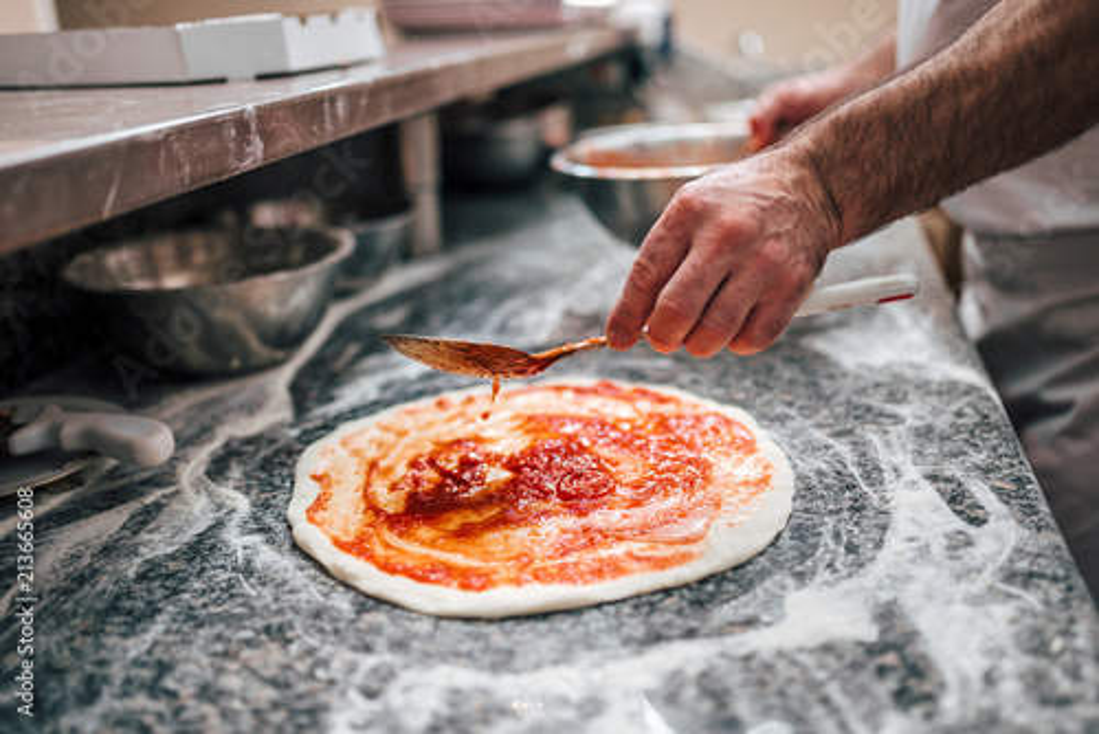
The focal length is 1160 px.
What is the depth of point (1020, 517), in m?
0.635
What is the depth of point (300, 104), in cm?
66.2
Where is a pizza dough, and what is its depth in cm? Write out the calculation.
Position in the image: (539, 495)
Opposite edges: (289, 513), (790, 482)
Size in pixels = √((790 − 289)² + (513 − 482)²) = 502 px
Real size ≈ 29.5 cm
Distance from the camera = focal length × real size ÷ size in pixels = 1160 × 29.5 ÷ 502 = 68.2 cm
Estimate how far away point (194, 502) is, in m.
0.687
